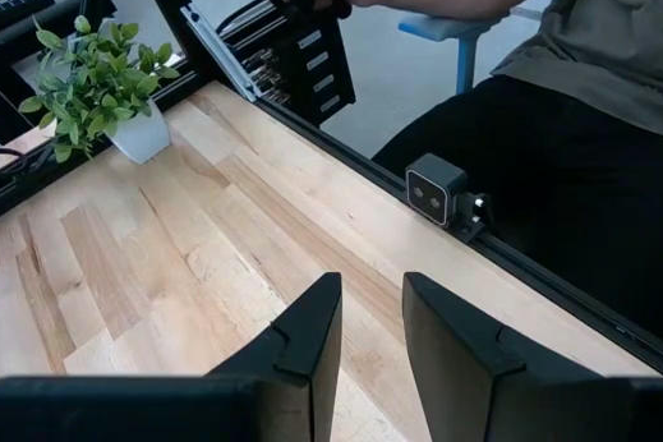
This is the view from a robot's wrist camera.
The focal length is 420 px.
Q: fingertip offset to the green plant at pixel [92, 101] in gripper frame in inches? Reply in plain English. 10.6 inches to the left, 0.8 inches up and 13.8 inches forward, gripper frame.
